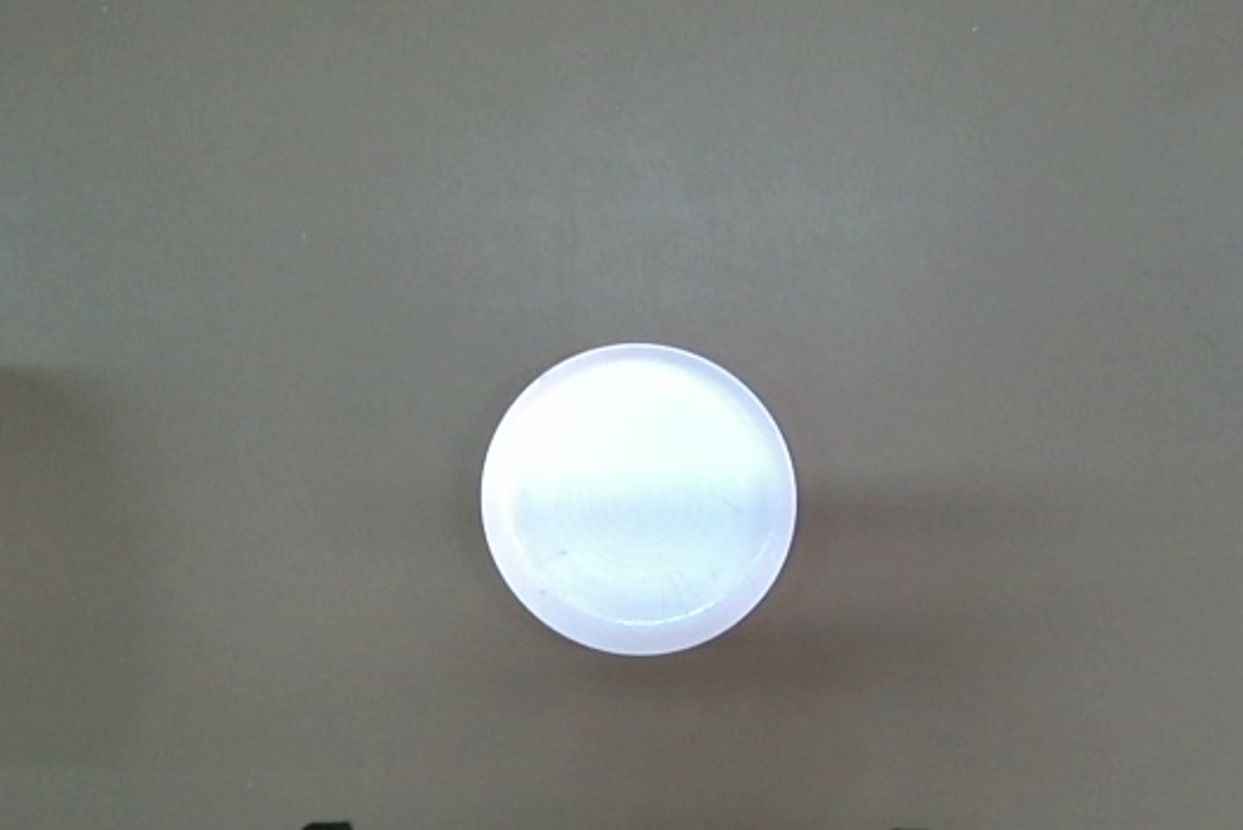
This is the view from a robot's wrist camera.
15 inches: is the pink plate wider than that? Nope.
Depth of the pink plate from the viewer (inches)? Approximately 21.7 inches.
